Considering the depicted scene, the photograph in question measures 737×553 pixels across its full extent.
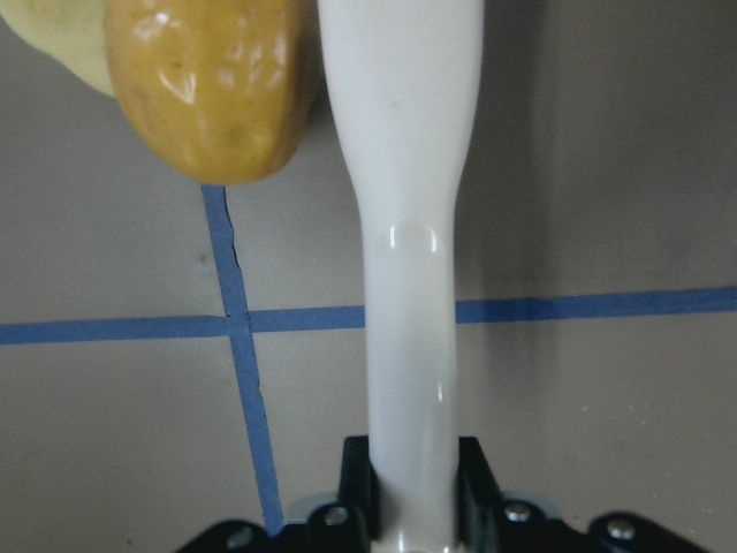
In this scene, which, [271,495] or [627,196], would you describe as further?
[271,495]

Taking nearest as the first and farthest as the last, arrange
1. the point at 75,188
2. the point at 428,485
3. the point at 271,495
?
the point at 428,485, the point at 75,188, the point at 271,495

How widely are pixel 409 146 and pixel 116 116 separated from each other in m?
0.129

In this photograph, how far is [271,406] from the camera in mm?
236

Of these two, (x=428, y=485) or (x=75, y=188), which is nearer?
(x=428, y=485)

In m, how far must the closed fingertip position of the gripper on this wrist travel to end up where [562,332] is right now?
0.091

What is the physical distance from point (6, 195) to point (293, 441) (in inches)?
6.15

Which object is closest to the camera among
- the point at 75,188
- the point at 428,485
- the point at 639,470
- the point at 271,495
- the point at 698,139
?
the point at 428,485

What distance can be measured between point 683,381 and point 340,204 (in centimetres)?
15.6

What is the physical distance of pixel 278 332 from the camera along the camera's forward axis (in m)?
0.223

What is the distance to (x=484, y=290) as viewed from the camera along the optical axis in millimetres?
209

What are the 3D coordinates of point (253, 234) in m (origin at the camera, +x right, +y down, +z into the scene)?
(-0.045, -0.017, 0.209)

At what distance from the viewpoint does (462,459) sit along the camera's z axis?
143mm

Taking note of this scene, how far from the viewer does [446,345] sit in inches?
5.17

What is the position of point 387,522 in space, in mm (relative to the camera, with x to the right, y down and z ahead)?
(4, 60, 132)

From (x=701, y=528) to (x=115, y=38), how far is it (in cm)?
29.7

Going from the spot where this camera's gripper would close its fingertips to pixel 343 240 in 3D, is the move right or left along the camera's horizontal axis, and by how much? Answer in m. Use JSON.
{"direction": "left", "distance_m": 0.022}

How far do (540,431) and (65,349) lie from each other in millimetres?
210

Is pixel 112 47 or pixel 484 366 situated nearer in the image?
pixel 112 47

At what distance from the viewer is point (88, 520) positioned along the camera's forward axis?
269 millimetres

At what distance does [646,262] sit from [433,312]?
0.114 m

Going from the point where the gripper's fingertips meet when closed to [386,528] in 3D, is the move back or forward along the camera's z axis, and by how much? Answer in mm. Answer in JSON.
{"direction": "back", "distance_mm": 28}

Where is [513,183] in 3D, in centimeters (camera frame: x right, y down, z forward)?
(5.2, -3.4, 19.4)

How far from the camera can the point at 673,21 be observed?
17.2 centimetres

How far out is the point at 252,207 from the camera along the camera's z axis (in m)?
0.205

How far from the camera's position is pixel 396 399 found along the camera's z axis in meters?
0.131

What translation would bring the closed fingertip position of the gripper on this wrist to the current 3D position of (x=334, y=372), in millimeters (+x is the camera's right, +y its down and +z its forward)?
(-27, -18, 67)
